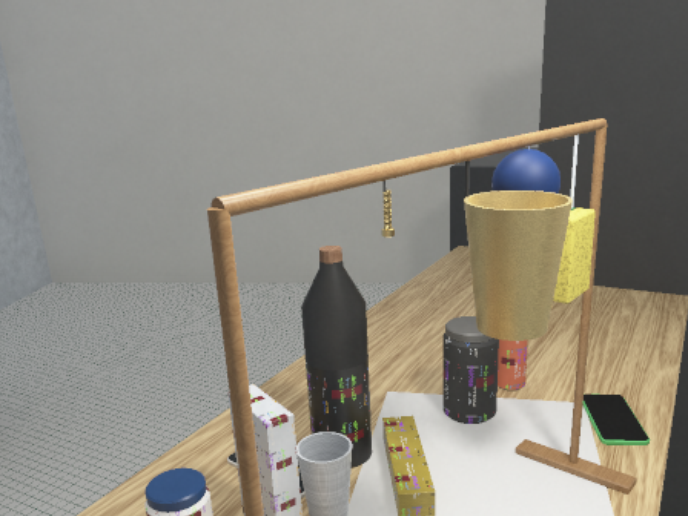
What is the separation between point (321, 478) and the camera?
73.0 centimetres

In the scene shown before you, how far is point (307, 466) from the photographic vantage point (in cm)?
73.1

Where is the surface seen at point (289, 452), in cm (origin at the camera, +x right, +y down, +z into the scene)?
(-6.1, 21.7, 69.9)

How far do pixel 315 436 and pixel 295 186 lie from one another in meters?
0.485

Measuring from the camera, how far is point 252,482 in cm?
38.3

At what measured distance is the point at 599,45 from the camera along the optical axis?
144.8cm

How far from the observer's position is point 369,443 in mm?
898

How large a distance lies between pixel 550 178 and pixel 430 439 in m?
0.502

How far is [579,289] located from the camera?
0.687m

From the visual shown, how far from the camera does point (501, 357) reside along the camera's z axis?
1.066m

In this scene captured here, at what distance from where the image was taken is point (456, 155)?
500 millimetres

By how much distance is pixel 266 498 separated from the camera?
719mm

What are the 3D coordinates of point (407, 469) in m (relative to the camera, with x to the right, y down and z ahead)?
(0.083, 0.275, 0.810)

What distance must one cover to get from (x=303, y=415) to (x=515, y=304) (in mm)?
613

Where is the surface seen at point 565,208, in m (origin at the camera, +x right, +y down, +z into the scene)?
(0.169, -0.037, 0.482)
